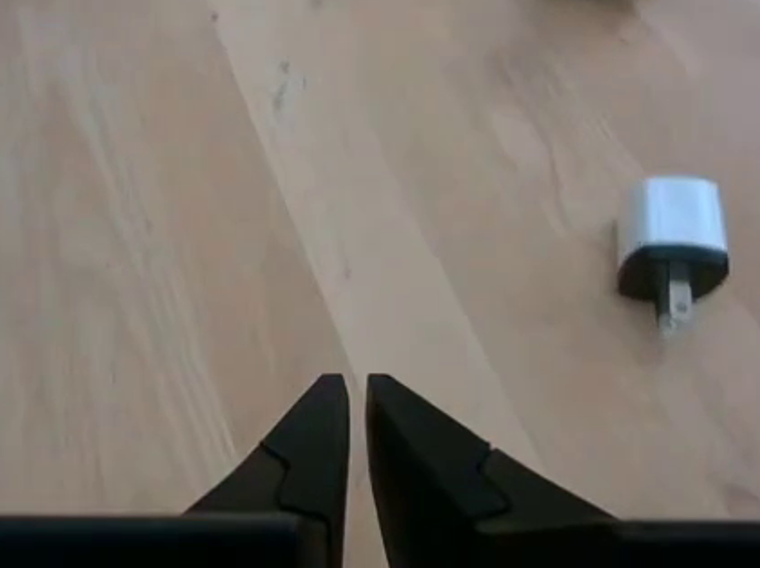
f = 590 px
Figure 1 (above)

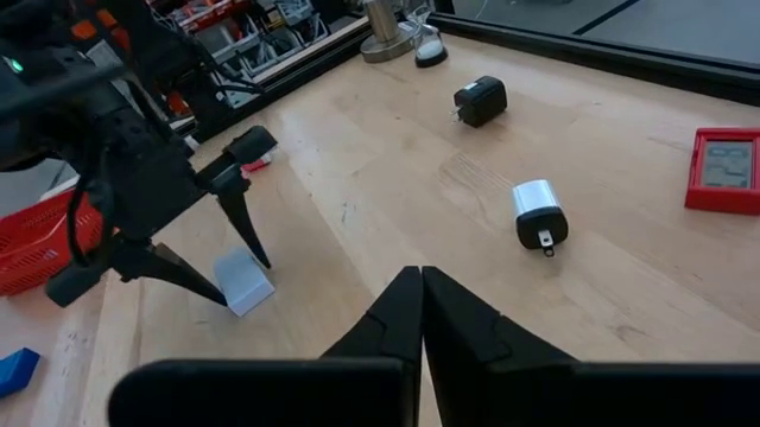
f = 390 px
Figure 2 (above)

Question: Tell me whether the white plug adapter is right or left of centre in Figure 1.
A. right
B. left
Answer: A

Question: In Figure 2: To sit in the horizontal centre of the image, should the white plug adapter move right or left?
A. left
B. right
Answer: A

